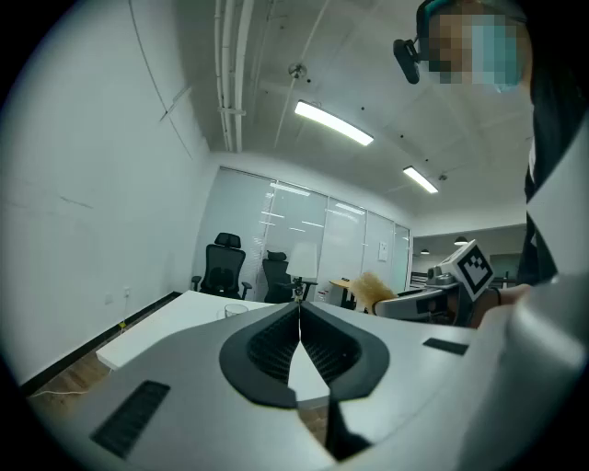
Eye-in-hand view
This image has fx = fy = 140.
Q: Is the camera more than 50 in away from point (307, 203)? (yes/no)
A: Yes.
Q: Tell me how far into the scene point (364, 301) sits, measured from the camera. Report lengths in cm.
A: Somewhere near 19.4 cm.
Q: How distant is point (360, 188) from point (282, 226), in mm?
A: It's about 2158 mm.
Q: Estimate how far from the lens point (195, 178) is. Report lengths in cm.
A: The camera is 189.4 cm from point (195, 178).
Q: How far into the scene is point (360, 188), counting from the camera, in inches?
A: Point (360, 188) sits about 123.0 in away.
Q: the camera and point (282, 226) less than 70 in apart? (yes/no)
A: No.
